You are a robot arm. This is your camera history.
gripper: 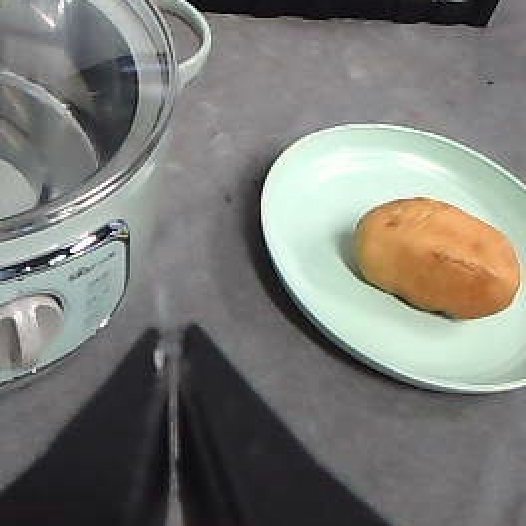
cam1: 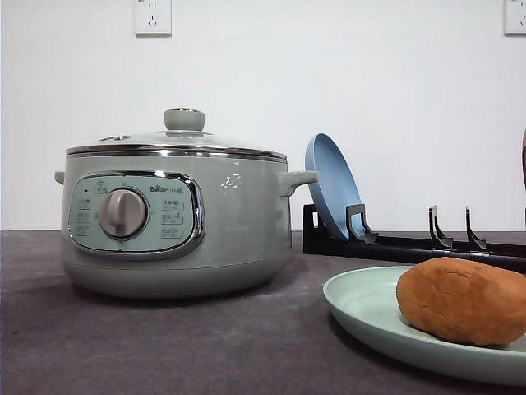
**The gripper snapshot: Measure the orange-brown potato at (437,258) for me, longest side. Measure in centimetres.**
9.4 cm.

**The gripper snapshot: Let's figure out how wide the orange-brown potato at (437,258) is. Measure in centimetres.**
6.3 cm.

